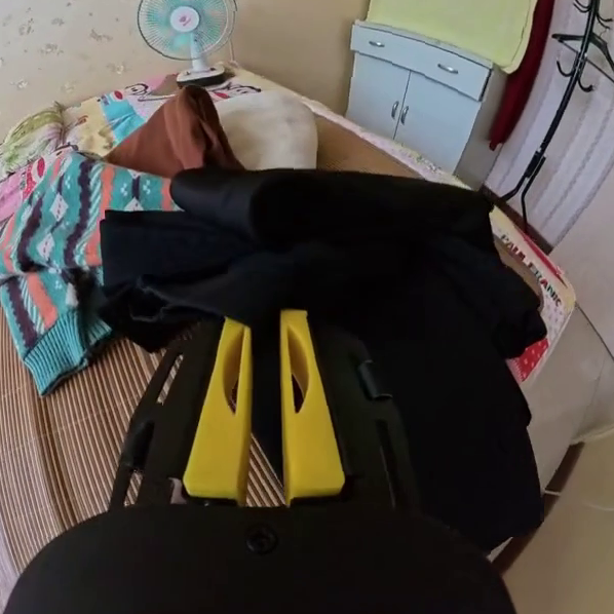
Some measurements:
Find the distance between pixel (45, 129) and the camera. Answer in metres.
roughly 0.570 metres
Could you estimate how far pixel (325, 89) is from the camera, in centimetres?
roughly 135.3 centimetres
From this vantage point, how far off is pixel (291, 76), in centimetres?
roughly 119.7 centimetres
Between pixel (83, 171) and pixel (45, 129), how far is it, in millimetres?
roughly 723 millimetres
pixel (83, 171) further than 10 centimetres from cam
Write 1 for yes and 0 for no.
1
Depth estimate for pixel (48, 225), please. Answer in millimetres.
roughly 281 millimetres
